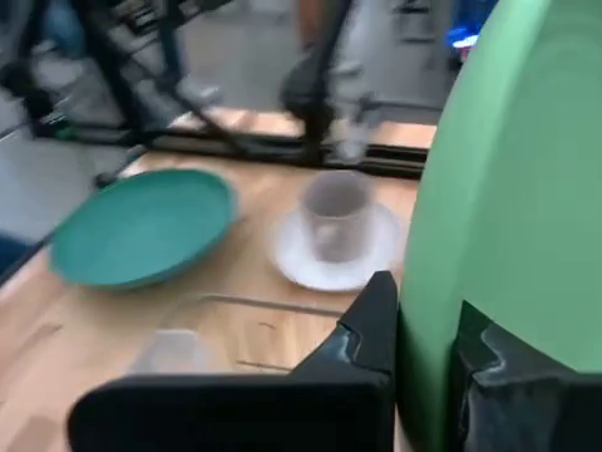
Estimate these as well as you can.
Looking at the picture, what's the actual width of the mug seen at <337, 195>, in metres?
0.092
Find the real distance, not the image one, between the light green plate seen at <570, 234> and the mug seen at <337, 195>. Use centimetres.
46.3
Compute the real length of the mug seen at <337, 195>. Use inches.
5.1
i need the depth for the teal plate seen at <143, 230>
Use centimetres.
63.1
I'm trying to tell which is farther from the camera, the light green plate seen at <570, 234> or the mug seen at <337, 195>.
mug
